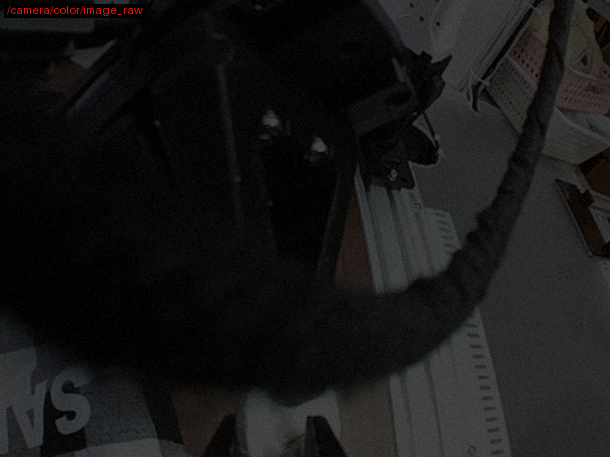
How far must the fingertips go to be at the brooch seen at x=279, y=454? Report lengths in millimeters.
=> 12mm.
